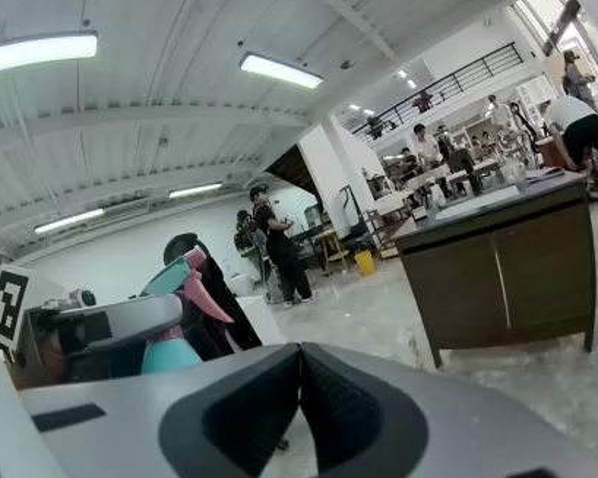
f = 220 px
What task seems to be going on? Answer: Possibly handling a spray bottle with a gripper
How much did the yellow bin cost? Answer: Can't tell from the photo
Is the distance from the camera to the spray bottle seen at (174,342) smaller than the distance from the camera to pixel (291,60)? (Y/N) Answer: Y
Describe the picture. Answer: A tilted wide-angle view from a gripper shows a teal and pink spray bottle on the left, a dark brown desk on the right, and several people in a bright, busy workshop.
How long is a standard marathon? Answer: A standard marathon is about 42.2 kilometers long.
Depth to pixel (114,165), please. Answer: That's 2.54 meters.
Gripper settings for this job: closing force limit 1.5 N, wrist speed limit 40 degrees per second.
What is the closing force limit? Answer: The closing force limit is 1.5 N.
